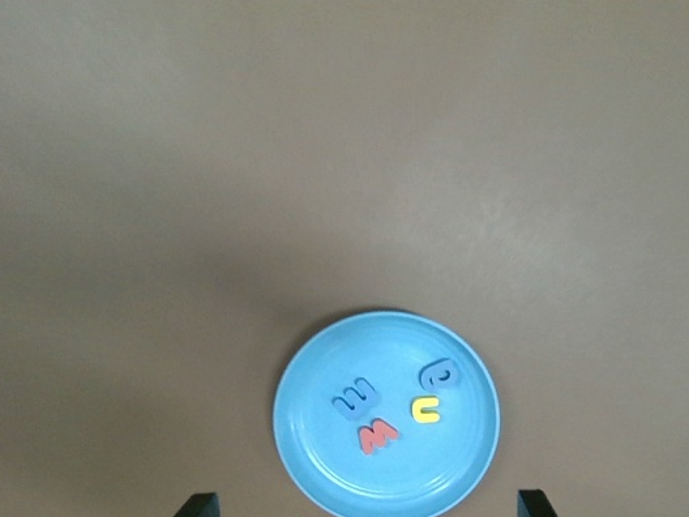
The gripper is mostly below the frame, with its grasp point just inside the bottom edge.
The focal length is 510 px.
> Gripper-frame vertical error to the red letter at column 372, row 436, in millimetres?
Down: 83 mm
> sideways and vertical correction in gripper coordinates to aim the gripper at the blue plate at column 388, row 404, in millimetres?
Left: 1 mm, then down: 54 mm
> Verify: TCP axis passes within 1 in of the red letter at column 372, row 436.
No
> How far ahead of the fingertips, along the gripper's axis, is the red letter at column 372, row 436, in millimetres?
282 mm
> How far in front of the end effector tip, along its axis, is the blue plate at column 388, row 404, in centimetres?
28.4 cm
